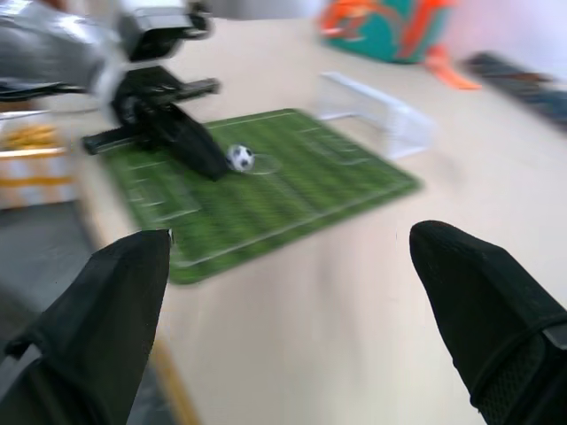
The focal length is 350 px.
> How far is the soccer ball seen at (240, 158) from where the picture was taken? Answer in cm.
28.1 cm
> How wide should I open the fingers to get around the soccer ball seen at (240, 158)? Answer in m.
0.023 m
